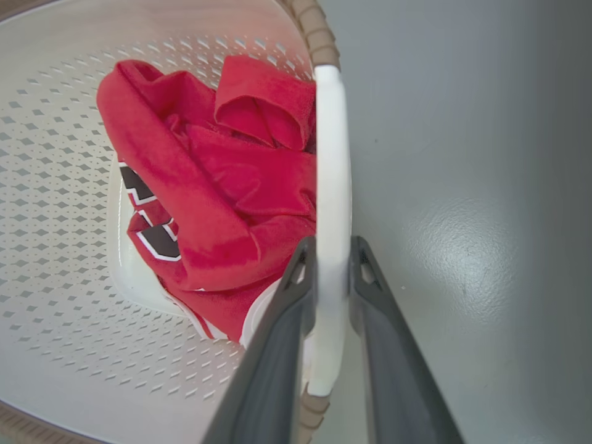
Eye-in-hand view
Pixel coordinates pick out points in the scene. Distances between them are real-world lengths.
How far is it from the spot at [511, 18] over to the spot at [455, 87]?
0.059 m
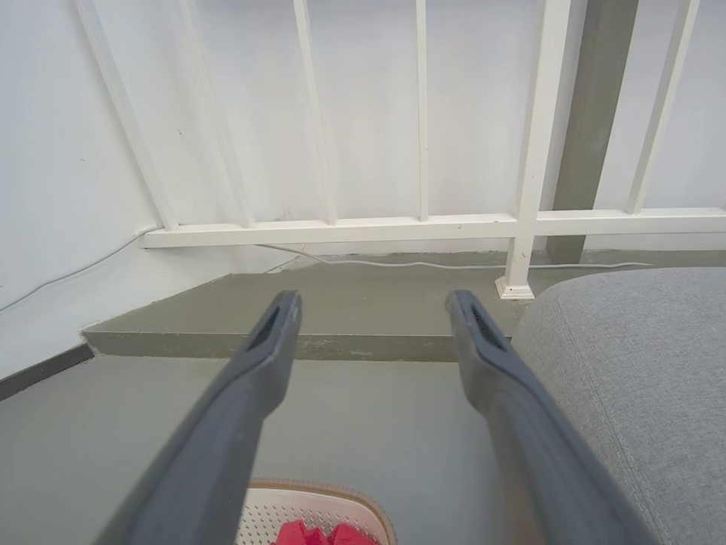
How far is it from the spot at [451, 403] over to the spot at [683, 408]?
0.448 m
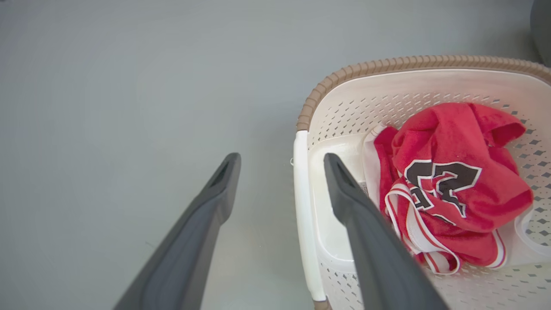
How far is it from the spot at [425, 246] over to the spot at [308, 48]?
0.313 m
